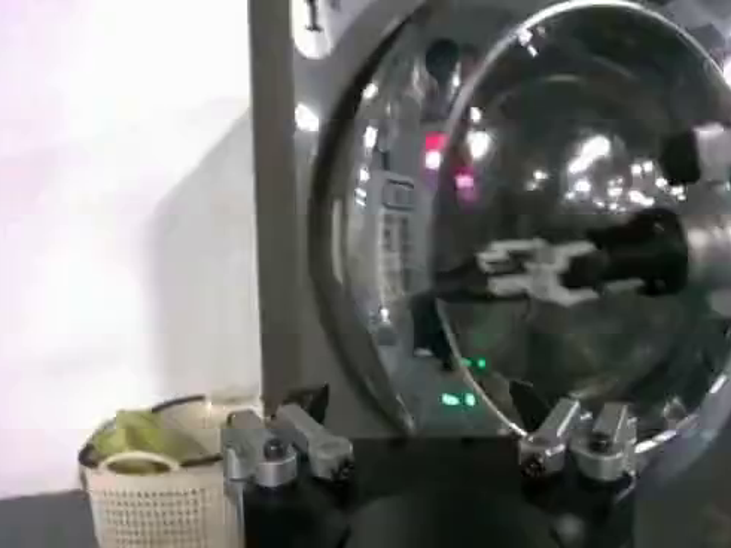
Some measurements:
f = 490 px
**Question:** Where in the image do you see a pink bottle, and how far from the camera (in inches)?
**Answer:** not visible

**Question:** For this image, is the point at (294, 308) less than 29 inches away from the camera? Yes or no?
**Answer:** yes

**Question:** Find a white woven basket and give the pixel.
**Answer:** (157, 486)

